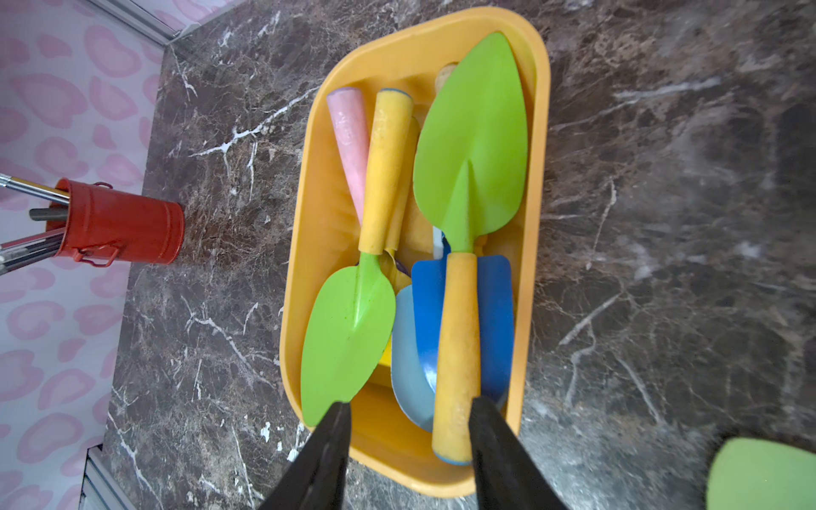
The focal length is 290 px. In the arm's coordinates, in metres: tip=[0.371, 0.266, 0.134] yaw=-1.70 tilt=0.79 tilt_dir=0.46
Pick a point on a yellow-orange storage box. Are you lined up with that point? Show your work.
Yellow-orange storage box: pixel (301, 221)
Where the gripper would land if lowered straight down: (464, 379)
Error right in the image ~ -0.118 m
Error up in the image ~ 0.093 m
Image right, in the arm's axes = (cos(yaw), sin(yaw)) = (cos(-1.70), sin(-1.70)) = (-0.129, -0.992)
Image up, in the arm's axes = (-sin(yaw), cos(yaw)) = (0.992, -0.129)
Move = error right * image right + error up * image up = -0.118 * (-0.129, -0.992) + 0.093 * (0.992, -0.129) = (0.107, 0.105) m
New position = tip + move = (0.371, 0.266) + (0.107, 0.105) = (0.478, 0.371) m
Distance to move = sqrt(0.107**2 + 0.105**2) = 0.150 m
Lined up (within 0.02 m)? 0.150 >= 0.02, so no
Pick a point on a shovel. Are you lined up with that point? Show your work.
Shovel: pixel (472, 145)
Where the gripper would land if lowered straight down: (464, 379)
Error right in the image ~ 0.009 m
Error up in the image ~ 0.120 m
Image right, in the arm's axes = (cos(yaw), sin(yaw)) = (cos(-1.70), sin(-1.70)) = (-0.129, -0.992)
Image up, in the arm's axes = (-sin(yaw), cos(yaw)) = (0.992, -0.129)
Move = error right * image right + error up * image up = 0.009 * (-0.129, -0.992) + 0.120 * (0.992, -0.129) = (0.118, -0.024) m
New position = tip + move = (0.371, 0.266) + (0.118, -0.024) = (0.489, 0.242) m
Distance to move = sqrt(0.118**2 + (-0.024)**2) = 0.120 m
Lined up (within 0.02 m)? 0.120 >= 0.02, so no
